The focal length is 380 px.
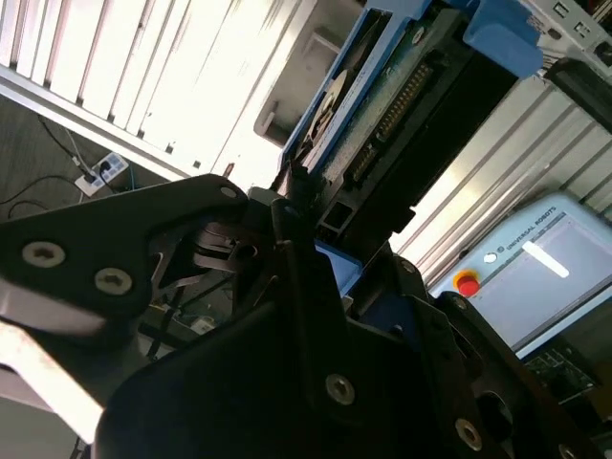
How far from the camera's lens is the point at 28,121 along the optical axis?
1.334 m

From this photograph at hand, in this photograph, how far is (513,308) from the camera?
0.589 meters

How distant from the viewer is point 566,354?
1.814 m

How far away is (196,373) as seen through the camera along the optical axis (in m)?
0.063

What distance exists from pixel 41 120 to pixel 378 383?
5.327ft

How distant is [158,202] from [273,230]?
0.103 ft

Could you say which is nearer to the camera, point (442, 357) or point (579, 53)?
point (442, 357)

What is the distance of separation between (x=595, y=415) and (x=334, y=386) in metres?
2.512

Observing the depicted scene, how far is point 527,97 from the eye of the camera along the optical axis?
0.454 meters

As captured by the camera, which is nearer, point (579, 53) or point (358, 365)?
point (358, 365)

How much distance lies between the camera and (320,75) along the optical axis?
43.6cm

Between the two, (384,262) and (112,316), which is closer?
(112,316)

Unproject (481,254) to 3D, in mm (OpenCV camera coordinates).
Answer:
(251, 38, 535)

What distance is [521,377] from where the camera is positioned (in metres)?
0.096

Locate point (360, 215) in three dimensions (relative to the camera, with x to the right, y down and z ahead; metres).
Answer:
(0.018, -0.004, 0.119)

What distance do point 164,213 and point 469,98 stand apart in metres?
0.084

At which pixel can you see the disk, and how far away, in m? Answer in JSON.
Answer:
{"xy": [382, 106], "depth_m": 0.111}

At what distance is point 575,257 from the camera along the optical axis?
21.14 inches
